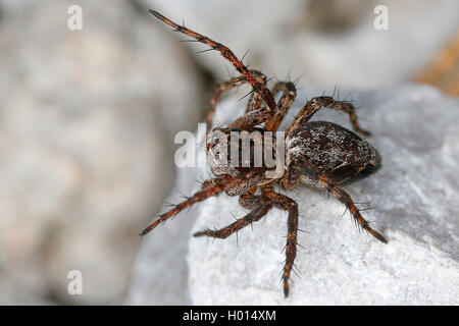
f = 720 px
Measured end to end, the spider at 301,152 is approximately 1.4 cm.
